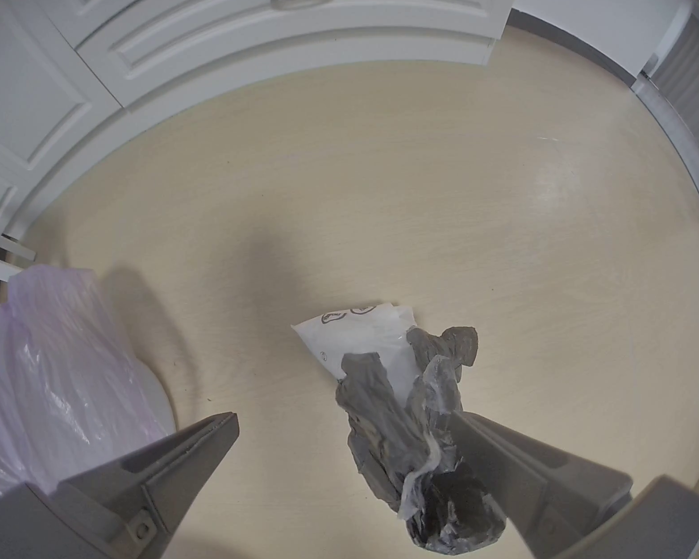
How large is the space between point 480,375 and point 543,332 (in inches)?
4.14

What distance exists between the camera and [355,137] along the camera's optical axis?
31.3cm

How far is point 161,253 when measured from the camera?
272 millimetres

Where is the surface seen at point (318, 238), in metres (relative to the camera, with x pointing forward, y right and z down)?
(0.268, -0.036, -0.049)

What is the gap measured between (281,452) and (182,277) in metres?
0.25

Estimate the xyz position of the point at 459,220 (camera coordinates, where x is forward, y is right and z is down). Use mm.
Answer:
(271, 136, -74)

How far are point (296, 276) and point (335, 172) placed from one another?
149 mm

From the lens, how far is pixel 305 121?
328 mm

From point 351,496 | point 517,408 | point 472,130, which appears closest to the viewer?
point 351,496

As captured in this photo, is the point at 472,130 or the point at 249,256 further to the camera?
the point at 472,130

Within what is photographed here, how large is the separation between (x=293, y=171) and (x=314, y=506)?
0.41m

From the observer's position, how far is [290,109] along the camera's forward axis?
1.117ft

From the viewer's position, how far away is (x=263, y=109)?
0.35 m

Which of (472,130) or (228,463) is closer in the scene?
(228,463)

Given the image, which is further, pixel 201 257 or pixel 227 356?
pixel 201 257

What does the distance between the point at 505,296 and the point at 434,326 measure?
9.8 cm

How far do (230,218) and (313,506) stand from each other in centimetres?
36.4

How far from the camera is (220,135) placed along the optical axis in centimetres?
33.2

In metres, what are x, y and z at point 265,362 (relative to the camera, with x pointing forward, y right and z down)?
(0.229, -0.091, 0.089)

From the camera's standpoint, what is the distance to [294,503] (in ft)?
0.60

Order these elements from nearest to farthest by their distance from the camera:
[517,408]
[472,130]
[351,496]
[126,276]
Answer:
1. [351,496]
2. [517,408]
3. [126,276]
4. [472,130]

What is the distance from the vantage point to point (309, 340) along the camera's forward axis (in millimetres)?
201

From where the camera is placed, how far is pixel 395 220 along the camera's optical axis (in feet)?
0.89
